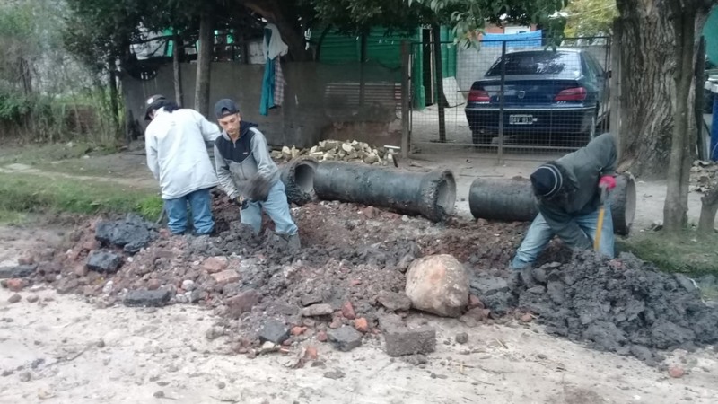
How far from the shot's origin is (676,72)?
6574mm

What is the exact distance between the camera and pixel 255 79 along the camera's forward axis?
12844mm

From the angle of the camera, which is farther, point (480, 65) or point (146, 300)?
point (480, 65)

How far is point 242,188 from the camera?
6.85 meters

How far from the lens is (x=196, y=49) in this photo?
14.1m

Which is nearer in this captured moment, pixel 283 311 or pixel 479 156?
pixel 283 311

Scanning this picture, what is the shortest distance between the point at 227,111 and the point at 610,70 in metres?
6.45

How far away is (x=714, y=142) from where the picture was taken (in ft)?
34.0

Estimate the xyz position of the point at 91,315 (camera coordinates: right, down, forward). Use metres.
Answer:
(-2.09, 0.89, 5.59)

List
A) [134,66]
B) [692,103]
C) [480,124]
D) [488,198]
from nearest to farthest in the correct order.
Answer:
[488,198] < [692,103] < [480,124] < [134,66]

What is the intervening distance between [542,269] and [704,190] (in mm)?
4273

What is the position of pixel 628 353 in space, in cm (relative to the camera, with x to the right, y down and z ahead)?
(183, 102, 484)

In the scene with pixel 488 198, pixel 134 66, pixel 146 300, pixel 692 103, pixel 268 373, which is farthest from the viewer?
pixel 134 66

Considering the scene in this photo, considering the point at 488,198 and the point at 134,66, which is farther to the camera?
the point at 134,66

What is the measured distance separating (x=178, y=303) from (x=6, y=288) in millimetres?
1694

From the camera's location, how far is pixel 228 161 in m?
6.88

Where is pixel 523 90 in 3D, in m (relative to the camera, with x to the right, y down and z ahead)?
(2.57, -1.74, 11.16)

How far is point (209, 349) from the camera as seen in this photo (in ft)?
16.2

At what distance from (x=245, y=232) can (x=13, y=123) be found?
9932mm

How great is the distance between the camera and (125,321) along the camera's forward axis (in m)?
5.42

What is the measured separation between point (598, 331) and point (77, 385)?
3.48m

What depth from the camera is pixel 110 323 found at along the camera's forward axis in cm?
541

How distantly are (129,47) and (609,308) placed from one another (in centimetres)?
1132
